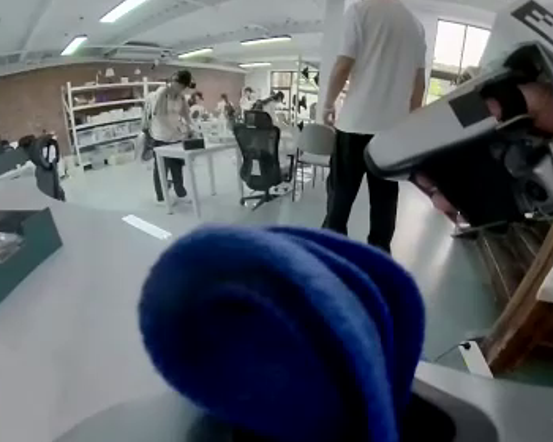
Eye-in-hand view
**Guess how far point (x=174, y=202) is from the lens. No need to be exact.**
about 2.96 meters

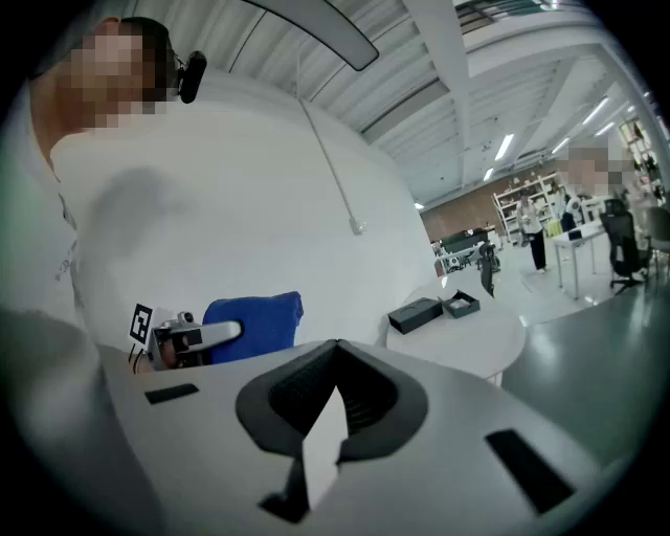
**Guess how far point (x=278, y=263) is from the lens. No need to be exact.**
about 0.50 meters

